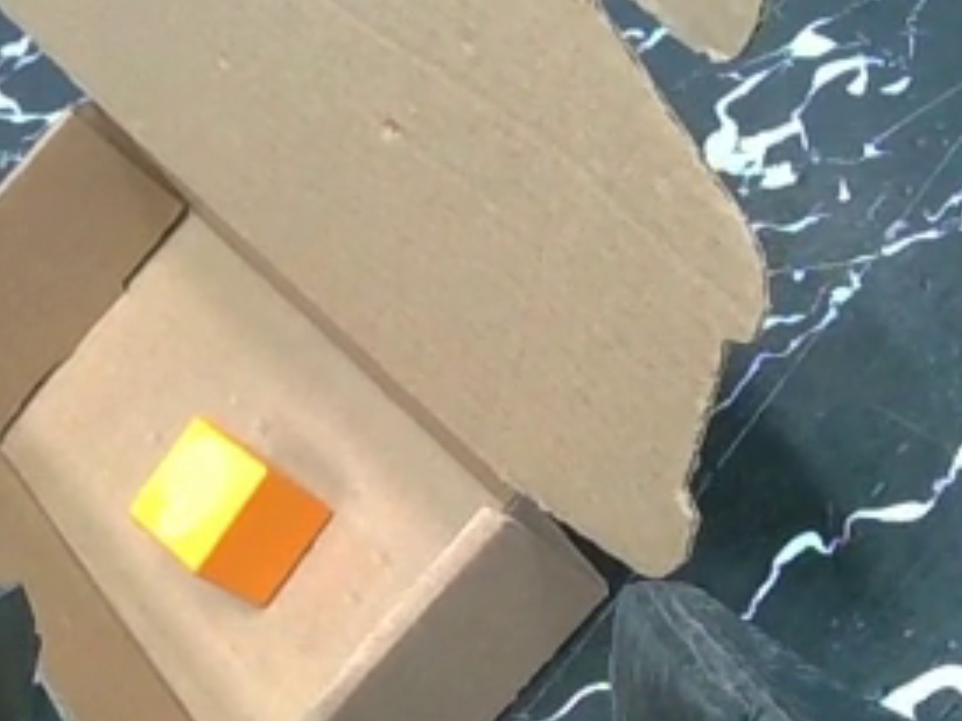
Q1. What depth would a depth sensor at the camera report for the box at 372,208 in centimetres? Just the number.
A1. 25.1

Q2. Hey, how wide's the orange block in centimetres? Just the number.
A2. 3.8

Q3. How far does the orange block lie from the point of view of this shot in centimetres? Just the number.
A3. 30.3

